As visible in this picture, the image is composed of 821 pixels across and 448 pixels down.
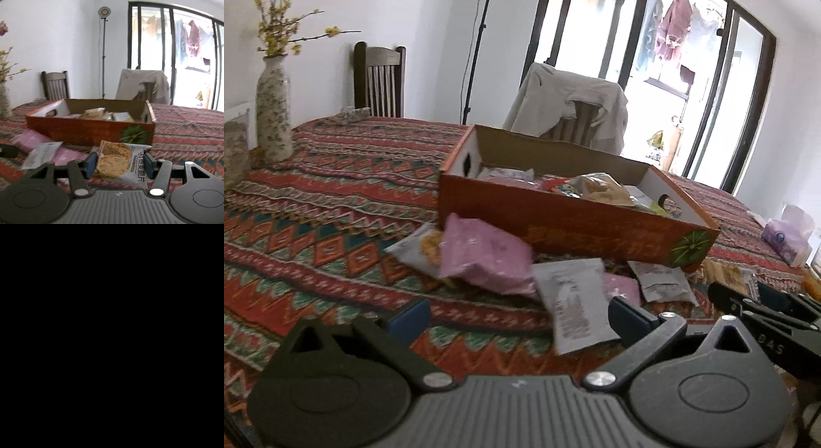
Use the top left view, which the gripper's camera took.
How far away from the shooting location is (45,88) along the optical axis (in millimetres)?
943

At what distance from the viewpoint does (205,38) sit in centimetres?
203.2

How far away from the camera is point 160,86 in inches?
44.99

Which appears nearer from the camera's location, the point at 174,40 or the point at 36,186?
the point at 36,186

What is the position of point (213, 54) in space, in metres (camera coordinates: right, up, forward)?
(2.374, 1.476, 2.125)

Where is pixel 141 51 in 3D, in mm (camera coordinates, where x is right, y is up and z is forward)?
(472, 1003, 1902)

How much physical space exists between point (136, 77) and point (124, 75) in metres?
0.121

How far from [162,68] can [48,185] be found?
2.190m

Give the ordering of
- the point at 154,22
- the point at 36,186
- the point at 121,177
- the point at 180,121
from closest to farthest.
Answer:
the point at 36,186 → the point at 121,177 → the point at 180,121 → the point at 154,22

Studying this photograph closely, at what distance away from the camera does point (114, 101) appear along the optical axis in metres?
0.459

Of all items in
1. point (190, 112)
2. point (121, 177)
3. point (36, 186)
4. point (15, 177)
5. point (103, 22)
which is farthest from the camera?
point (103, 22)

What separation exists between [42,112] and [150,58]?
2.014m

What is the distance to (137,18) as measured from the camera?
5.673 ft

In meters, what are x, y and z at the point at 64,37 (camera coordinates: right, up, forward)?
(-0.521, 0.812, 1.151)

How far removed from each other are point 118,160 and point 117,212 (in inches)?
3.42

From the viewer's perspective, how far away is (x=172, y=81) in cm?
193.8

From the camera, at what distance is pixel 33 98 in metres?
0.860

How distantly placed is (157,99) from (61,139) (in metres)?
1.077

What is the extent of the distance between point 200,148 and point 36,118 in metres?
0.415

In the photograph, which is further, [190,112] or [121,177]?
[190,112]

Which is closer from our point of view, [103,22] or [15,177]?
[15,177]

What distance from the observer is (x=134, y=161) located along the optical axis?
124mm

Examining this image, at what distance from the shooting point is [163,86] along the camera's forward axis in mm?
1131
